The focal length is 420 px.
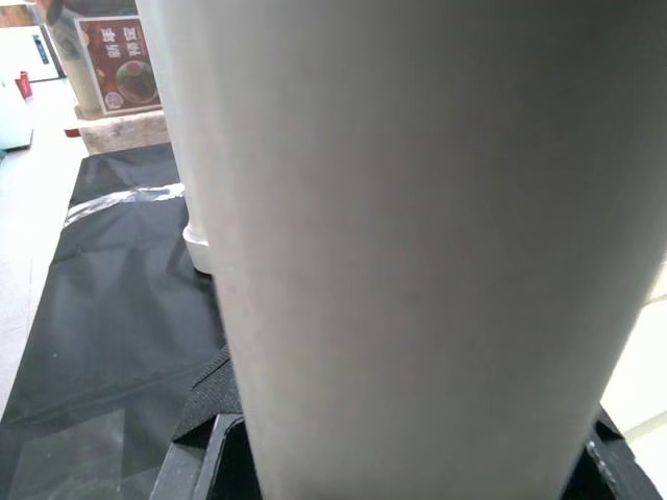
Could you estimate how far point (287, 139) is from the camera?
4.3 cm

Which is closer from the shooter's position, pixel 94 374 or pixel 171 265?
pixel 94 374

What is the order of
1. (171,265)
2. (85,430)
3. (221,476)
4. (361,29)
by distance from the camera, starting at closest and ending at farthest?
(361,29), (221,476), (85,430), (171,265)

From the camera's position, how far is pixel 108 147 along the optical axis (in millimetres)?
916

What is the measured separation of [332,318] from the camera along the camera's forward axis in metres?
0.049

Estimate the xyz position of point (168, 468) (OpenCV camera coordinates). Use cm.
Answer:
(-2.5, 3.4, 6.4)

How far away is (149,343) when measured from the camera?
289 millimetres

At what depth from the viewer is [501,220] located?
43 mm

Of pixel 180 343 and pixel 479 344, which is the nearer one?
pixel 479 344

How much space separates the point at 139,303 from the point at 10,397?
96 mm

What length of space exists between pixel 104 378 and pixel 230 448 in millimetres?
244

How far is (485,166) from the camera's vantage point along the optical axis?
0.042 metres

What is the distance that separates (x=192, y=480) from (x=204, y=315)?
0.846ft

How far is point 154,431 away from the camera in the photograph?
0.231 m

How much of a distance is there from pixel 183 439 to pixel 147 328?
26.0 cm

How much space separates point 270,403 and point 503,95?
0.048m

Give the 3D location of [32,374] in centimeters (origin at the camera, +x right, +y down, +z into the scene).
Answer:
(-20.0, 8.4, 27.8)

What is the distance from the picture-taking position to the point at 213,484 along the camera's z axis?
0.197ft

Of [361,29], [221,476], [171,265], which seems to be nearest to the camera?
[361,29]

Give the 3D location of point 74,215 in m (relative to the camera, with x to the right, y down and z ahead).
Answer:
(-0.296, -0.037, 0.478)

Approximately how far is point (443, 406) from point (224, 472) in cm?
3.4

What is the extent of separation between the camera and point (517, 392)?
0.174ft

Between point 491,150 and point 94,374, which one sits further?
point 94,374
